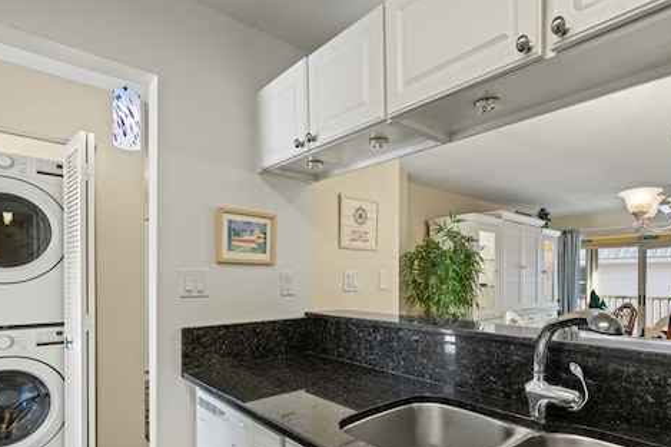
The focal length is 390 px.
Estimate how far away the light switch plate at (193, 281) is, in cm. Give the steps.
Opposite edges: (193, 268), (193, 297)
True size ~ 12.6 cm
Size in the image = 297 - 268 = 29 px
Distance = focal length * true size / size in the image = 390 * 12.6 / 29 = 169.4 cm
